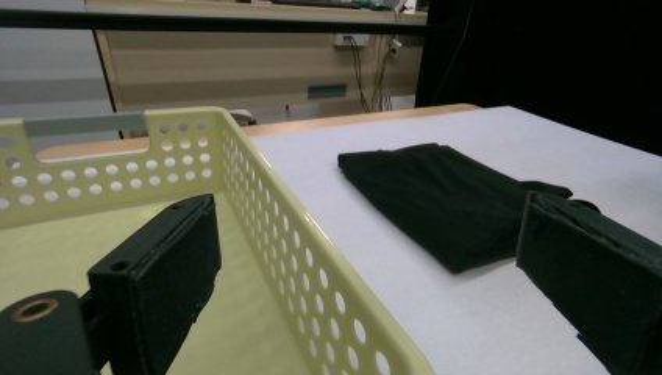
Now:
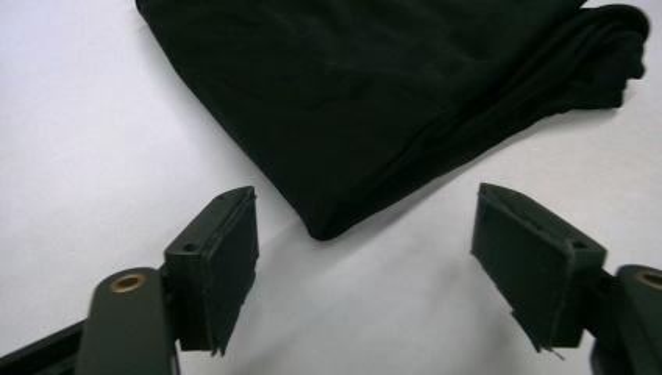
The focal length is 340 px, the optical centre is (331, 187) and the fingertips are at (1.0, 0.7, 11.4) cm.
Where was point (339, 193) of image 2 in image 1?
[466, 249]
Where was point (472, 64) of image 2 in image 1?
[515, 213]
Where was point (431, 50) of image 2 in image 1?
[493, 205]
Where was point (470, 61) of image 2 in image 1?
[514, 212]
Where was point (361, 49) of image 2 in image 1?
[459, 200]
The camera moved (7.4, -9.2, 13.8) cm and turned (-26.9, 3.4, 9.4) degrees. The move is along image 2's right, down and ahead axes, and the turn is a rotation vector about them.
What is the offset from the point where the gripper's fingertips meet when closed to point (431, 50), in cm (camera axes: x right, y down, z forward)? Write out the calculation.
Same point in image 1: (493, 205)
Lens distortion: small
With the camera's turn undone = (493, 205) rotated by (26.9, -3.4, -9.4) degrees = (472, 10)
Shift in x = 472 - 431 = 41 px
Pixels from centre = 472 - 331 = 141 px
Depth = (focal length · move right - pixels from centre · move ahead) / shift = (340 · 7.4 - 141 · 13.8) / 41 = (2516 - 1945.8) / 41 = 570.2 / 41 = 13.9 cm
Right of the camera = (x - centre x) · depth / focal length = (431 - 331) · 13.9 / 340 = 4.1 cm
Down from the camera = (y - centre y) · depth / focal length = (50 - 187) · 13.9 / 340 = -5.6 cm
Offset = (right, down, depth) - fingertips = (4.1, -5.6, 13.9) - (1.0, 0.7, 11.4) = (3.1, -6.3, 2.5) cm
Would closing now pinch that exact spot? no
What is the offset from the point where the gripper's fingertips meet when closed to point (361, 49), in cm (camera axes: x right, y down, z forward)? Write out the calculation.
Same point in image 1: (459, 200)
Lens distortion: small
With the camera's turn undone = (459, 200) rotated by (26.9, -3.4, -9.4) degrees = (436, 10)
Shift in x = 436 - 361 = 75 px
Pixels from centre = 436 - 331 = 105 px
Depth = (focal length · move right - pixels from centre · move ahead) / shift = (340 · 7.4 - 105 · 13.8) / 75 = (2516 - 1449) / 75 = 1067 / 75 = 14.2 cm
Right of the camera = (x - centre x) · depth / focal length = (361 - 331) · 14.2 / 340 = 1.3 cm
Down from the camera = (y - centre y) · depth / focal length = (49 - 187) · 14.2 / 340 = -5.8 cm
Offset = (right, down, depth) - fingertips = (1.3, -5.8, 14.2) - (1.0, 0.7, 11.4) = (0.3, -6.5, 2.8) cm
Would closing now pinch that exact spot? no
